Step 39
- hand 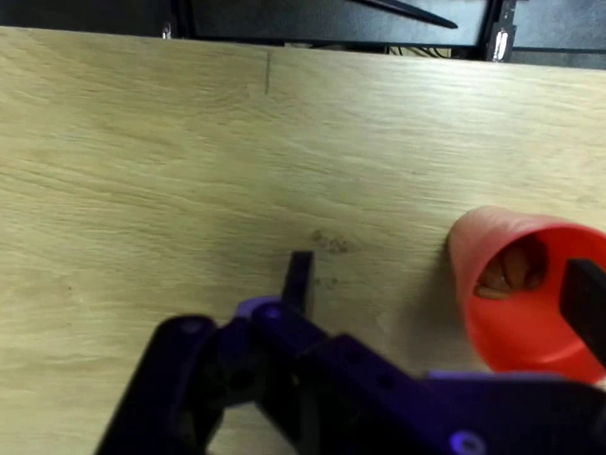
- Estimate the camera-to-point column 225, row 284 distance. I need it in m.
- 0.322 meters
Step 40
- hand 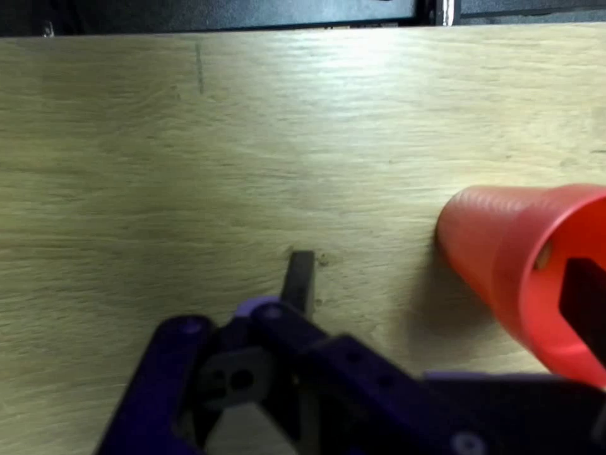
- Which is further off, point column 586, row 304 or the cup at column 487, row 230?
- the cup at column 487, row 230
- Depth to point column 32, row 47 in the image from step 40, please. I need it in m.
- 0.232 meters
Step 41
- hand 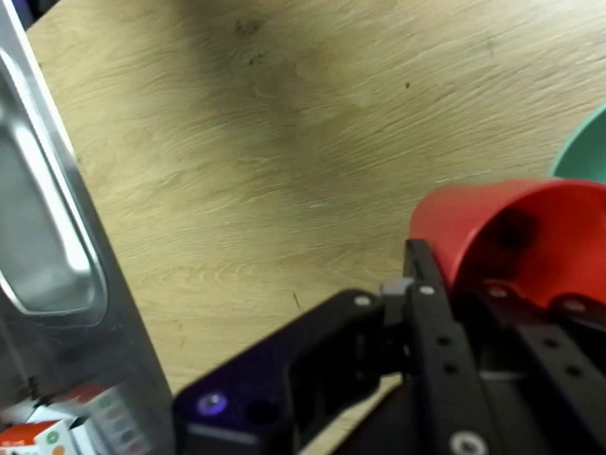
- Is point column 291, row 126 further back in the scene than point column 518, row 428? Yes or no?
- yes
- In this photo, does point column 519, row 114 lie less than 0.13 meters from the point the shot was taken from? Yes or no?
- no
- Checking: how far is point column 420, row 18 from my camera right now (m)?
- 0.311 meters
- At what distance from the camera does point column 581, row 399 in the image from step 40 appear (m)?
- 0.086 meters
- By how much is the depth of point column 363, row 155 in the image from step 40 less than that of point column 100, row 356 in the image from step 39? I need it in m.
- 0.093 meters
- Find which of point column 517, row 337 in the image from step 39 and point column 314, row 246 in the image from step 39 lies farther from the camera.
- point column 314, row 246 in the image from step 39
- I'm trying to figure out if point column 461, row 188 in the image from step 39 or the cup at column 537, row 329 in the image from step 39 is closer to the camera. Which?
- the cup at column 537, row 329 in the image from step 39
